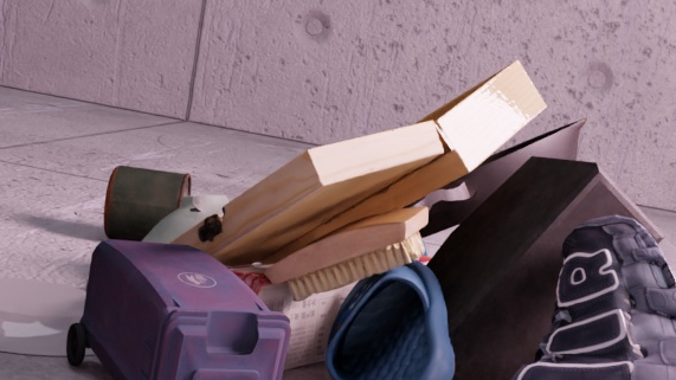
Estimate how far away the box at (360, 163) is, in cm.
83.5
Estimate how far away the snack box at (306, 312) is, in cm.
89.1
